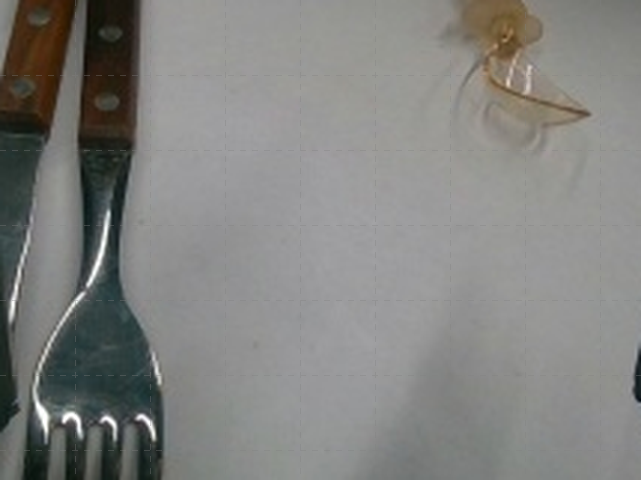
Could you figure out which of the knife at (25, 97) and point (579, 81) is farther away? point (579, 81)
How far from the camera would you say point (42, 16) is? 166 mm
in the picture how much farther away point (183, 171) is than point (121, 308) 27 mm
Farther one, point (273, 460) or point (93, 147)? point (93, 147)
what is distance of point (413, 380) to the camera 138 mm
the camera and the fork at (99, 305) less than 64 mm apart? no
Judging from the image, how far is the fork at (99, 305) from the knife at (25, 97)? 58 mm
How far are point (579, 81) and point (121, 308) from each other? 162 mm
